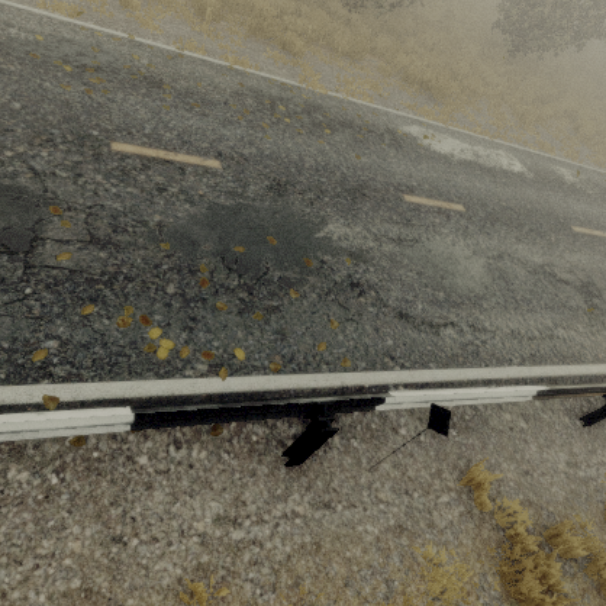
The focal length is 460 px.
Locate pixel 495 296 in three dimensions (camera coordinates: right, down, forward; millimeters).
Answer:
(3222, -93, 7940)

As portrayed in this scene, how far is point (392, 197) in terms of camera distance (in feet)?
27.9

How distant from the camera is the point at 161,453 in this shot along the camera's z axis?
4.25 m

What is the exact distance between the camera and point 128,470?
404cm

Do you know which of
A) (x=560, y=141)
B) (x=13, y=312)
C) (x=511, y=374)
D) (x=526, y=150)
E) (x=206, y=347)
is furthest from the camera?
(x=560, y=141)

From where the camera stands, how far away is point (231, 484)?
4.35 metres

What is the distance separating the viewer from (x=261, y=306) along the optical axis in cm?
565

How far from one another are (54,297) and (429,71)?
511 inches

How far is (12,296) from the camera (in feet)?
14.4

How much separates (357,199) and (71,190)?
4.47 m

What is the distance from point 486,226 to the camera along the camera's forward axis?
30.6 ft

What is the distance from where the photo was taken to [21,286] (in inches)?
177

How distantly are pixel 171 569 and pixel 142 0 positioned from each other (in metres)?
11.1

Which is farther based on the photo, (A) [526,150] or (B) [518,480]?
(A) [526,150]

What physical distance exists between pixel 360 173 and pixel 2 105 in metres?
5.61

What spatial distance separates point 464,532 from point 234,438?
277 centimetres

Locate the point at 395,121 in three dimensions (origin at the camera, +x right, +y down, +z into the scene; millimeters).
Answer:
(2134, -4232, 11081)

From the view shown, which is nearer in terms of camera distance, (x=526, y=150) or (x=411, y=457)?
(x=411, y=457)

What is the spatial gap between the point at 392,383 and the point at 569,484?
2.81 meters

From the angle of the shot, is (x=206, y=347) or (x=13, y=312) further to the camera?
(x=206, y=347)

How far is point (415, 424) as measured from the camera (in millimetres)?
5737

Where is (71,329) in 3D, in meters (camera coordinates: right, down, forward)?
(-2.27, 0.27, 4.45)

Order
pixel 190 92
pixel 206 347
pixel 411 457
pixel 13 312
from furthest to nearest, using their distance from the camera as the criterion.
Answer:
1. pixel 190 92
2. pixel 411 457
3. pixel 206 347
4. pixel 13 312
